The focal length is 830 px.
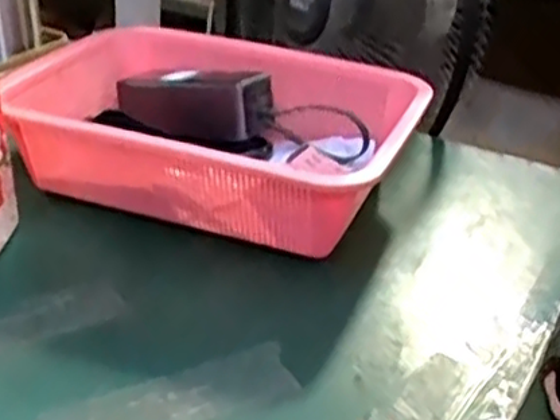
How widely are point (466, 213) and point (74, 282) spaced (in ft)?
0.963

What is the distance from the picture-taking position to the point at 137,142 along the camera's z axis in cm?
56.1

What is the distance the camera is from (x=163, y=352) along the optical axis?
0.487m

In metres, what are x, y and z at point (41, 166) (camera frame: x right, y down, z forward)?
(-0.174, -0.032, 0.608)

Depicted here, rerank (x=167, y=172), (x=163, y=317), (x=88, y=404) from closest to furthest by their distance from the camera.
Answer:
(x=88, y=404) < (x=163, y=317) < (x=167, y=172)

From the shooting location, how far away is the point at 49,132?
580 millimetres

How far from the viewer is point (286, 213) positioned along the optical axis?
0.543 meters

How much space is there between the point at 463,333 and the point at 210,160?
0.641ft

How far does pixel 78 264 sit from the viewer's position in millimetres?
557

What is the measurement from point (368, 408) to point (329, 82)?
1.037 ft

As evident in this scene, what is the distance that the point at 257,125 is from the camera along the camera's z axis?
0.663 meters

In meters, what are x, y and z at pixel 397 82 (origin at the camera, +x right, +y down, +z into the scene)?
(0.093, -0.100, 0.654)

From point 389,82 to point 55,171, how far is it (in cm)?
26.6

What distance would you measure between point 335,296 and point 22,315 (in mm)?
198

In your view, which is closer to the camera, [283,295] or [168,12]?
[283,295]

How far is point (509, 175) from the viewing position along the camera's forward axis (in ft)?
2.289

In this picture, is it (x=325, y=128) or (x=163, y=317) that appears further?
(x=325, y=128)

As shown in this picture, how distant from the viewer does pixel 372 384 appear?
0.476 m

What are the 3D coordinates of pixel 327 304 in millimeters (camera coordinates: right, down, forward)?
(31, 62, 539)

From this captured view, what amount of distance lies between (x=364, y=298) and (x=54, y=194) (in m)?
0.249

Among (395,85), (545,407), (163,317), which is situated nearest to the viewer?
(163,317)

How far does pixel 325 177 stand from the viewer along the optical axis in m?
0.527

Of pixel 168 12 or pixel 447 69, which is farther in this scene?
pixel 168 12
